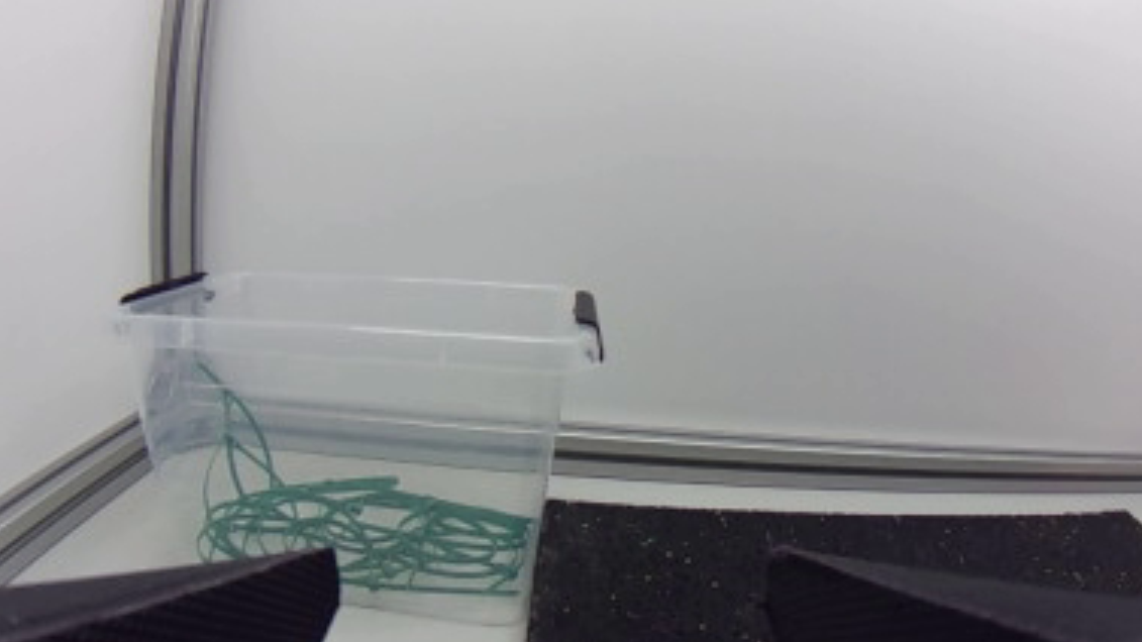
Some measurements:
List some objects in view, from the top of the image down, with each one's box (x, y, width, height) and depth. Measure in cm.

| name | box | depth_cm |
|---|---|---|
| clear plastic bin | [118, 273, 485, 351] | 34.2 |
| green cable | [197, 363, 336, 234] | 36.2 |

